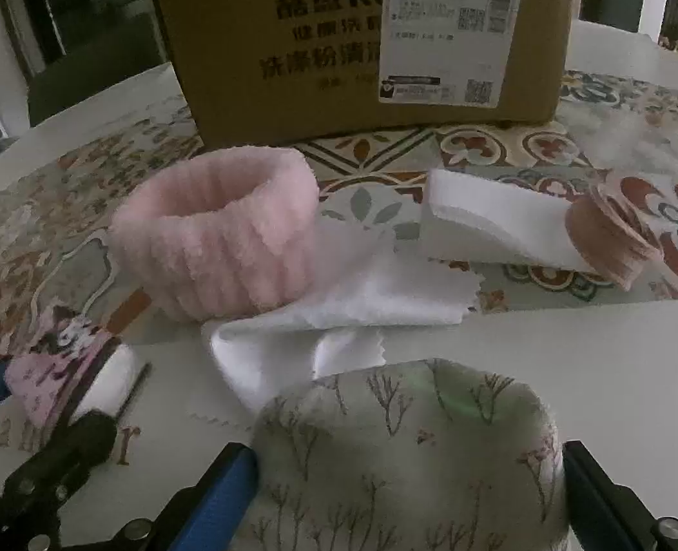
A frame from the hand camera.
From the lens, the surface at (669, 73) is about 32 centimeters away.
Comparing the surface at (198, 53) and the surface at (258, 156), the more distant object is the surface at (198, 53).
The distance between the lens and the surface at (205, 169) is 15 centimeters.
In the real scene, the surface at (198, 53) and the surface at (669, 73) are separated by 51 centimeters, point to point.
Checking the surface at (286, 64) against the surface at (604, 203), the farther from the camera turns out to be the surface at (286, 64).
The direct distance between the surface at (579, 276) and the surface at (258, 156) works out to 14 centimeters.
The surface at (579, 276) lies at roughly 14 centimeters from the camera.
